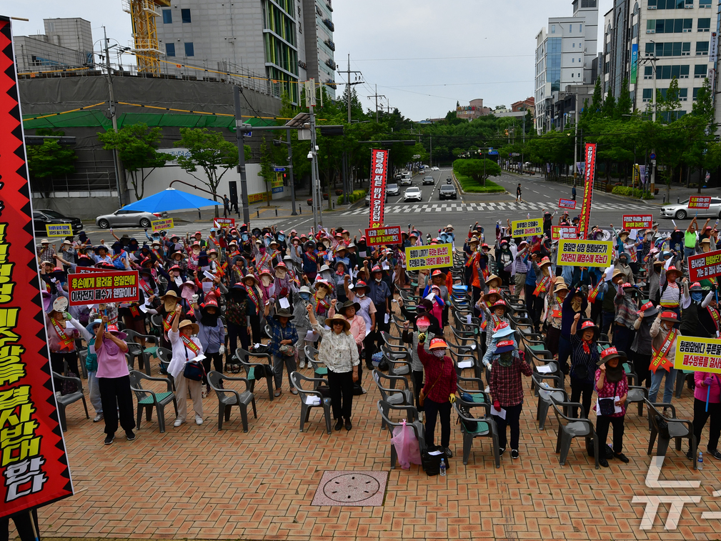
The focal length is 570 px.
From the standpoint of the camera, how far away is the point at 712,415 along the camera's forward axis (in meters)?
7.03

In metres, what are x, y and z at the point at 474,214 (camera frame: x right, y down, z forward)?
(8.66, -4.28, 42.91)

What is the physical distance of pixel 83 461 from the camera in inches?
316

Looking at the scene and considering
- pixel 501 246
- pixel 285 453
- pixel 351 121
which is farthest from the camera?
pixel 351 121

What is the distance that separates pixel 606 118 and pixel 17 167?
63.3 meters

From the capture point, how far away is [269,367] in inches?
388

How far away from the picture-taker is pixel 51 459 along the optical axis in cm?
568

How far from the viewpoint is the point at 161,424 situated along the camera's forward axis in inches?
348

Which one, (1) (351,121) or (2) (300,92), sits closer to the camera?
(1) (351,121)

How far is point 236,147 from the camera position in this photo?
47.9 metres

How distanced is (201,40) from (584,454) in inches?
2707

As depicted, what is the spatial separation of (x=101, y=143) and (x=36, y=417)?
4783cm

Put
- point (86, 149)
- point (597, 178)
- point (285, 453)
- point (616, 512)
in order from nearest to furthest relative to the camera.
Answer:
1. point (616, 512)
2. point (285, 453)
3. point (86, 149)
4. point (597, 178)

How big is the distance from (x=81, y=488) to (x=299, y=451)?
2624 millimetres

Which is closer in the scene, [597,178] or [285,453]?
[285,453]

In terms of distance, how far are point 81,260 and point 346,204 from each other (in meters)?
39.9

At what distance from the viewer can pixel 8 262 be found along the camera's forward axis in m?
5.23

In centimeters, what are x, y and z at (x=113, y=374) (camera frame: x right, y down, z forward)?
(-338, 144, 829)

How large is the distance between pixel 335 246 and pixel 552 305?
842 cm

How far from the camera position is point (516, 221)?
16.0 meters

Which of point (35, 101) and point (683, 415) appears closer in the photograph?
point (683, 415)

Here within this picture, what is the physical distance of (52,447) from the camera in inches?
223

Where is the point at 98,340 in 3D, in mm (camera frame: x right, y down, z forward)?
(-3488, 941, 8076)
